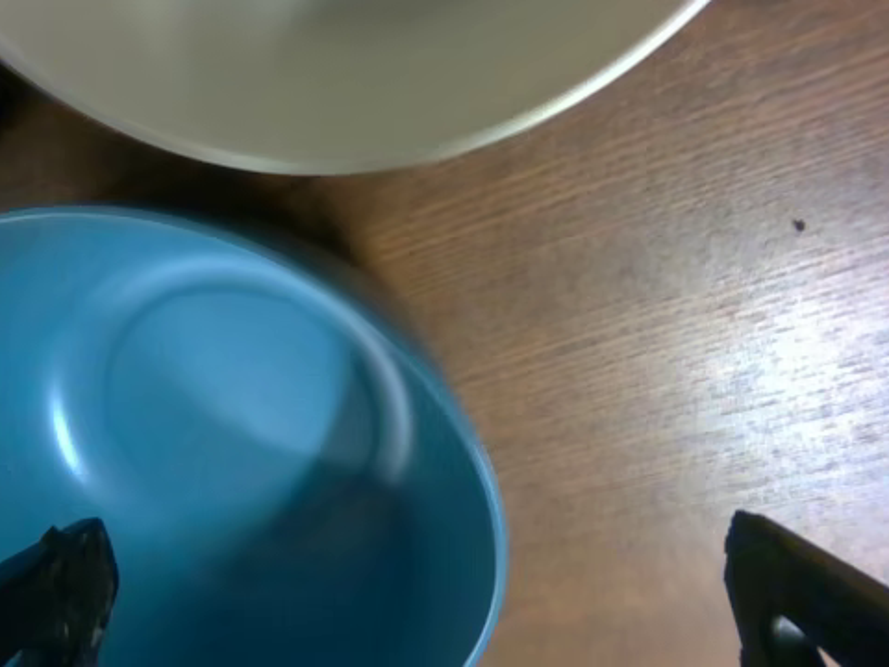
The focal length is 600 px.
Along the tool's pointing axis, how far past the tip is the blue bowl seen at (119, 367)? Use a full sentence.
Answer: The forward offset of the blue bowl seen at (119, 367) from the gripper's fingertips along the approach axis is 105 millimetres.
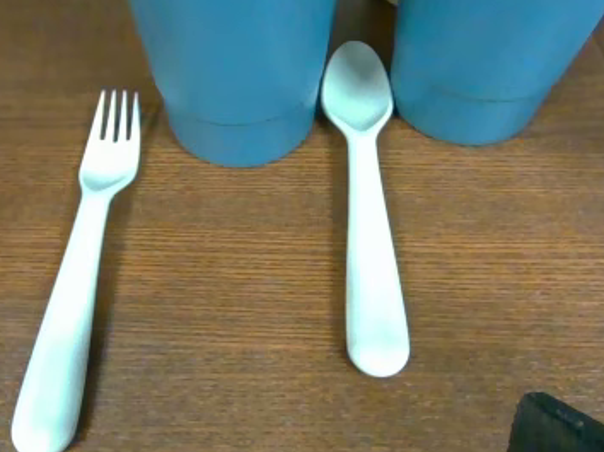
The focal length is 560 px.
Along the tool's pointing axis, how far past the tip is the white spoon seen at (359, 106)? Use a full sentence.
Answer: The forward offset of the white spoon seen at (359, 106) from the gripper's fingertips along the approach axis is 183 millimetres.
